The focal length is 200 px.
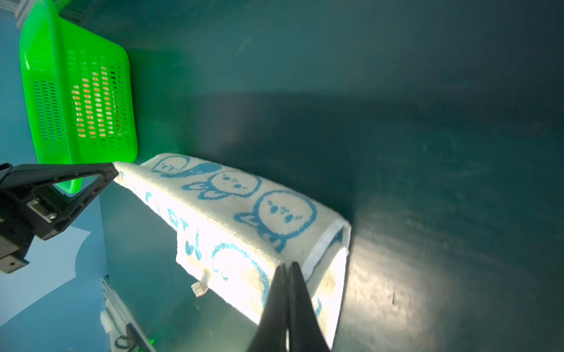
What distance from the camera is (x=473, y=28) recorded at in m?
0.11

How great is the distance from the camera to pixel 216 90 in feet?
0.77

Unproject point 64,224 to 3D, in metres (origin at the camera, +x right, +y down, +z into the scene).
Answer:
(-0.232, 0.060, 0.209)

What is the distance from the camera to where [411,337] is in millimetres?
148

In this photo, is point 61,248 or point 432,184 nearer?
point 432,184

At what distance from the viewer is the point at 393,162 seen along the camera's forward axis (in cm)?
14.0

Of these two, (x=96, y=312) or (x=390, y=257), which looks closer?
(x=390, y=257)

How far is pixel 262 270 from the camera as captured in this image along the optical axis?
0.10 metres

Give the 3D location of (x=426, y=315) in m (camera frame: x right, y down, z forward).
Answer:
(0.102, 0.101, 0.141)

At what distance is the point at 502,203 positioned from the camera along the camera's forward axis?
0.369ft

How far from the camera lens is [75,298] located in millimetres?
616

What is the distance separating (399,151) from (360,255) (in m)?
0.08

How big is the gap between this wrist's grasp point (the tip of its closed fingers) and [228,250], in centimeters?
4.0

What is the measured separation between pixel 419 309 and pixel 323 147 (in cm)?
13.1

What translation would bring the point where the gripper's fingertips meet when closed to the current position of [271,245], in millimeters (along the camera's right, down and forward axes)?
(-6, -6, 21)

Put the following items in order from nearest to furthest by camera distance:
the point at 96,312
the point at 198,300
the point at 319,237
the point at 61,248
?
the point at 319,237, the point at 198,300, the point at 61,248, the point at 96,312

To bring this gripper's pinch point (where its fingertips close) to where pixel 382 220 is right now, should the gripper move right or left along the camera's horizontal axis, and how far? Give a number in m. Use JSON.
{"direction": "right", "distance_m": 0.076}

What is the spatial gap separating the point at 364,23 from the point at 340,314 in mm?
224

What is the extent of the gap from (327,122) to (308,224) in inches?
3.11

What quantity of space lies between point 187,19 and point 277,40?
0.15 meters

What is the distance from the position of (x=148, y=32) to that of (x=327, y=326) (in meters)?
0.43

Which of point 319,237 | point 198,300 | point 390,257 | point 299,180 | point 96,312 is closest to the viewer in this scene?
point 319,237

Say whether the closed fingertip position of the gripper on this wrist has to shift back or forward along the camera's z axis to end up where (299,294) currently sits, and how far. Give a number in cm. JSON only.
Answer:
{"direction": "back", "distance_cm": 2.2}

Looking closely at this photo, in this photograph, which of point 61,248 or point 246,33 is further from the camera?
point 61,248

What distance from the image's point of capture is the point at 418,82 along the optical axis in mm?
127

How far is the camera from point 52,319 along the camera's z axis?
58.4 centimetres

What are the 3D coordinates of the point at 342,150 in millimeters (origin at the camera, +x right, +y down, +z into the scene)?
(48, -11, 159)
